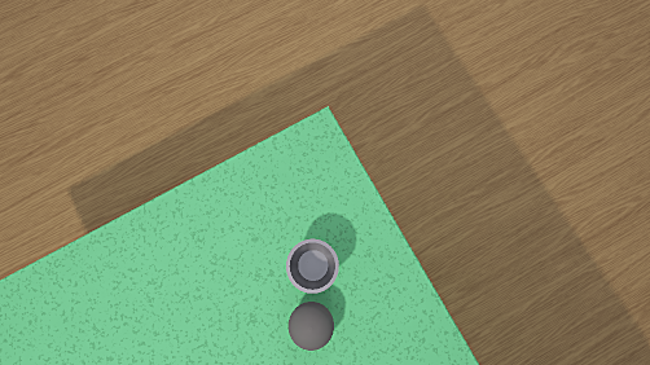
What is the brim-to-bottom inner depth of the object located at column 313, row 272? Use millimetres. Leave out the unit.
59
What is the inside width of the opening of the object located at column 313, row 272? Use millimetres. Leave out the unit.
61
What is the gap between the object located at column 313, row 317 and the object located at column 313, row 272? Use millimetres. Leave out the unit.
16
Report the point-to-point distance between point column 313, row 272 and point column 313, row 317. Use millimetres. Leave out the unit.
79
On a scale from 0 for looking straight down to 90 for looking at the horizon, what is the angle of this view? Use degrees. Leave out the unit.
9
